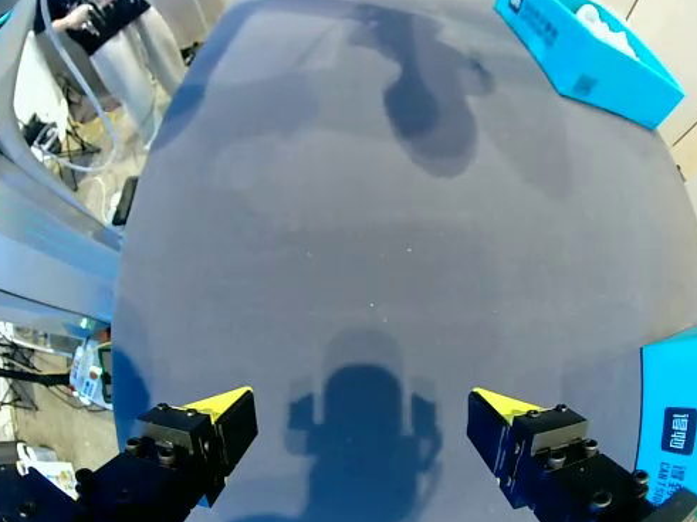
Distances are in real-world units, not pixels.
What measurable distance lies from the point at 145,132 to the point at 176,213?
140.3cm

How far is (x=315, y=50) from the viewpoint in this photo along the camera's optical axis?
0.395 metres

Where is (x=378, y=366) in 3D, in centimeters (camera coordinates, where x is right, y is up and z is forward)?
(2.5, -9.1, 24.6)

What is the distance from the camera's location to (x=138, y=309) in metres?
0.276

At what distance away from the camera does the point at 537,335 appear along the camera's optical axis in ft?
0.795

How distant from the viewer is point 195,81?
0.400 meters

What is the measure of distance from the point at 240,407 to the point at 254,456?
0.193 meters

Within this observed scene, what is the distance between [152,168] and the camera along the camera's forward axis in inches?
13.41

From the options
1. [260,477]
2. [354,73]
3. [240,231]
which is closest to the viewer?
[260,477]

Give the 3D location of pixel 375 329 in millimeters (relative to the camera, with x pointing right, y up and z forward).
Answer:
(23, -60, 256)

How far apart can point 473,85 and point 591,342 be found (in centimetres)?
37.0

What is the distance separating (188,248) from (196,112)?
22.8 cm

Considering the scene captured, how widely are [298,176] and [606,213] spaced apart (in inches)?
15.37

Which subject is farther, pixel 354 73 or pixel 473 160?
pixel 354 73

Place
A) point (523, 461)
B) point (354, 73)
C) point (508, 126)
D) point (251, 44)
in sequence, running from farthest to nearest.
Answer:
1. point (251, 44)
2. point (354, 73)
3. point (508, 126)
4. point (523, 461)

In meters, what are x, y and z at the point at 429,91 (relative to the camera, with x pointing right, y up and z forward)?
(0.105, 0.232, 0.347)

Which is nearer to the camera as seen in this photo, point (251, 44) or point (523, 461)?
point (523, 461)

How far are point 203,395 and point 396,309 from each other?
0.204 metres

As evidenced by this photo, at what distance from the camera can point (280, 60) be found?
1.287 feet

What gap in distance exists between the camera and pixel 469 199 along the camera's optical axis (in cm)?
29.1

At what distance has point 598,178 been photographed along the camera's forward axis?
0.970 feet

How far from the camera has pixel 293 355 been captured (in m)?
0.253

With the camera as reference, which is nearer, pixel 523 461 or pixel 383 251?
pixel 523 461
